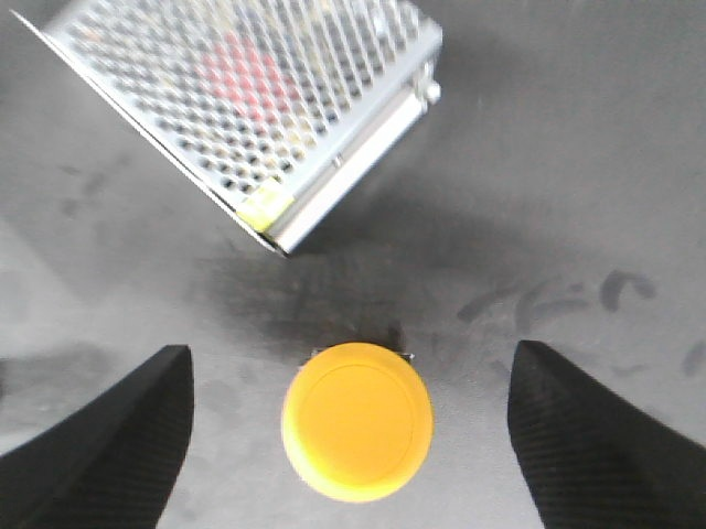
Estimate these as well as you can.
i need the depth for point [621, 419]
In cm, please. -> 8.5 centimetres
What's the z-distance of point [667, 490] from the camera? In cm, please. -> 6.6 centimetres
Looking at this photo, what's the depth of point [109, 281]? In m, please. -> 0.228 metres
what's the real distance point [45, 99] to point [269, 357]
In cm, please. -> 15.1 centimetres
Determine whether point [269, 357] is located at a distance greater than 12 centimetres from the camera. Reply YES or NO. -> YES
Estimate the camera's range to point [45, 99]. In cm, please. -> 24.2 centimetres
